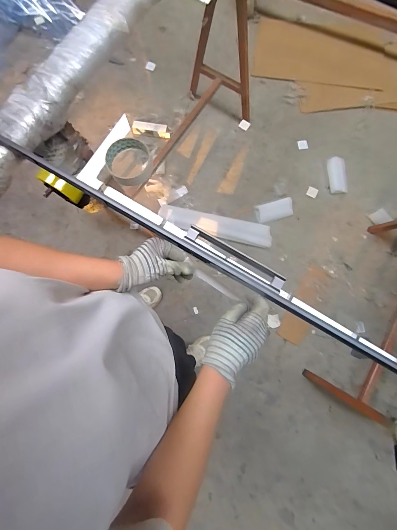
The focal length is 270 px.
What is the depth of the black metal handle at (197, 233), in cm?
47.2
